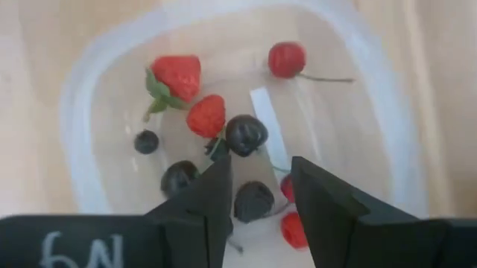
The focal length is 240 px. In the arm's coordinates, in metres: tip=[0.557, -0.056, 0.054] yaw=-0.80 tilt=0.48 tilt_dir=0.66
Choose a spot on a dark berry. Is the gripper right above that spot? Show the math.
Dark berry: pixel (253, 200)
Spot straight below the gripper: (250, 171)
Gap right in the picture: about 0.001 m
Gap up in the picture: about -0.018 m
Picture right, in the arm's axes = (cos(yaw), sin(yaw)) = (cos(-0.80), sin(-0.80)) = (0.697, -0.717)
Picture up, in the arm's axes = (-sin(yaw), cos(yaw)) = (0.717, 0.697)
Move = gap right * picture right + gap up * picture up = 0.001 * (0.697, -0.717) + (-0.018) * (0.717, 0.697) = (-0.012, -0.013) m
Goal = tip + move = (0.557, -0.056) + (-0.012, -0.013) = (0.545, -0.069) m
Distance to move = sqrt((-0.012)^2 + (-0.013)^2) = 0.018 m
Lined up (within 0.02 m)? 0.018 < 0.02, so yes
